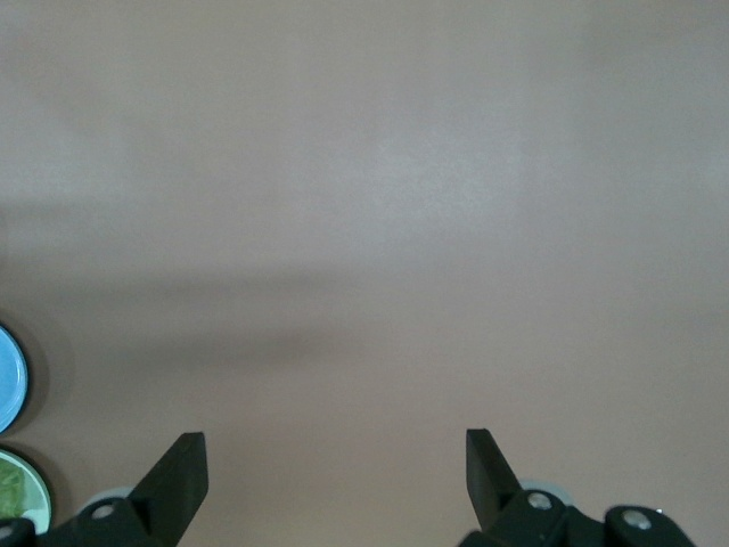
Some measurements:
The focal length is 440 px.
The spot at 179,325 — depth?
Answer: 0.626m
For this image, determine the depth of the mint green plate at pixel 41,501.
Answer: 0.623m
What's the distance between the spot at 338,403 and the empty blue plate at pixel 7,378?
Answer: 0.466m
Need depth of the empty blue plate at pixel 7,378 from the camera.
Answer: 0.612m
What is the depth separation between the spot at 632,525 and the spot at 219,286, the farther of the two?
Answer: 0.528m
